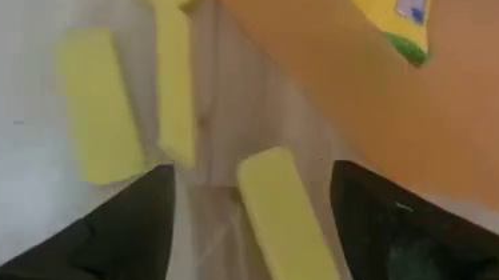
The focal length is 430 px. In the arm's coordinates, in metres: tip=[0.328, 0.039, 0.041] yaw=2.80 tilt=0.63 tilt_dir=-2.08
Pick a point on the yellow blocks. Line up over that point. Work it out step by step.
Yellow blocks: at (286, 231)
Spot straight below the gripper: (229, 195)
Gap right in the image ≈ 0.018 m
Gap up in the image ≈ -0.013 m
Image right, in the arm's axes = (cos(yaw), sin(yaw)) = (cos(2.80), sin(2.80)) = (-0.942, 0.335)
Image up, in the arm's axes = (-sin(yaw), cos(yaw)) = (-0.335, -0.942)
Move = gap right * image right + gap up * image up = 0.018 * (-0.942, 0.335) + (-0.013) * (-0.335, -0.942) = (-0.013, 0.018) m
Target = tip + move = (0.328, 0.039) + (-0.013, 0.018) = (0.315, 0.057) m
Distance to move = sqrt((-0.013)^2 + 0.018^2) = 0.022 m
Lined up before moving (within 0.02 m)? 0.022 >= 0.02, so no
